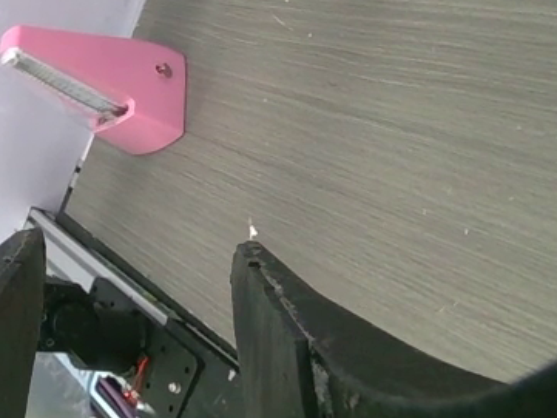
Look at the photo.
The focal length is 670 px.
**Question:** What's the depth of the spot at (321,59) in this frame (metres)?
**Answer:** ~0.611m

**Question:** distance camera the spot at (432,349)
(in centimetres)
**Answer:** ~49.0cm

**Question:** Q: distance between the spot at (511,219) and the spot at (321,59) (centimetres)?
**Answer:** ~22.6cm

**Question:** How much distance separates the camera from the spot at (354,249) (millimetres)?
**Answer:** ~548mm

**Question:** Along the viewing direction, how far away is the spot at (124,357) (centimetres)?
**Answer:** ~63.7cm

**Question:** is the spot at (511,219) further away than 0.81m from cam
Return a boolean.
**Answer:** false

